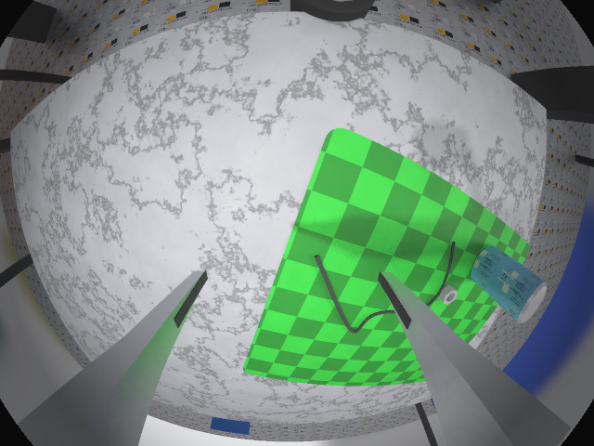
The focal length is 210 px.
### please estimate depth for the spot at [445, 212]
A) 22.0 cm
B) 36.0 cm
A

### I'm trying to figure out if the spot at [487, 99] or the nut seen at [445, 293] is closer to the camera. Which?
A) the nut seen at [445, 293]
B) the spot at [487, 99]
B

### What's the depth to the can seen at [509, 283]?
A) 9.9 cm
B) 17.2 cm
B

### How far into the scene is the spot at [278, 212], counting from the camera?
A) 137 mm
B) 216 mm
B

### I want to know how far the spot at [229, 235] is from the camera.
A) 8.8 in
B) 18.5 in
A

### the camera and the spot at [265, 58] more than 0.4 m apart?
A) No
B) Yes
A

